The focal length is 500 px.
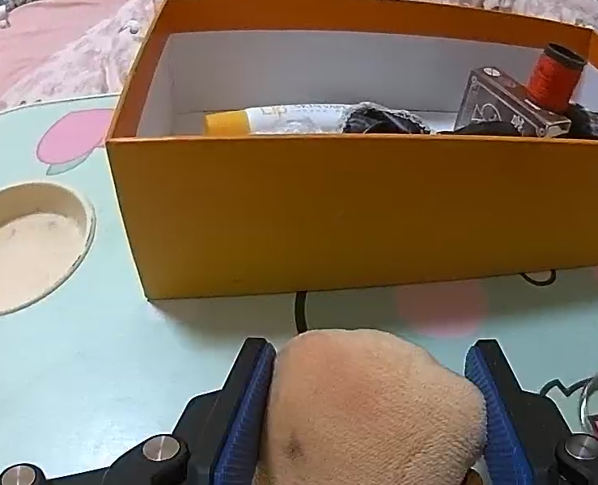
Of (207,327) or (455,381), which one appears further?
(207,327)

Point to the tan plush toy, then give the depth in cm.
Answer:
(362, 461), 9.0 cm

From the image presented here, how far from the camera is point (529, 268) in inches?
7.31

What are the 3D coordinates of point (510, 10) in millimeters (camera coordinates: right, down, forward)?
(423, -481, 877)

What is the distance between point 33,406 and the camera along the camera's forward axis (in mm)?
139

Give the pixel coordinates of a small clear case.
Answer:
(512, 106)

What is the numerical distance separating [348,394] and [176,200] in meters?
0.075

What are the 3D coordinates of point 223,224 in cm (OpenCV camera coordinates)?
(-2.3, -0.5, 14.9)

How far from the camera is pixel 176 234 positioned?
15.0 cm

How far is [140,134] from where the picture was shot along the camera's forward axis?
0.164 metres

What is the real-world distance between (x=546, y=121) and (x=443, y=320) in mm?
103

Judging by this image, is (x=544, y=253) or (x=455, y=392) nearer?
(x=455, y=392)

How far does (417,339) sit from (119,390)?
0.100 metres

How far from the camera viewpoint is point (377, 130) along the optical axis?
17.8cm

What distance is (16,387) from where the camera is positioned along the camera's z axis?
0.468 feet

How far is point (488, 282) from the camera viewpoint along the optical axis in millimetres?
185

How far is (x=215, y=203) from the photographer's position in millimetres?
142

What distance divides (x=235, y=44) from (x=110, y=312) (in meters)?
0.140

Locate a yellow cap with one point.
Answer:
(227, 124)

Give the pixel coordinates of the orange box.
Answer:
[411,211]

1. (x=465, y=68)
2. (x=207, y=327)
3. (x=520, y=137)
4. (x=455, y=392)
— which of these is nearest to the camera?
(x=455, y=392)
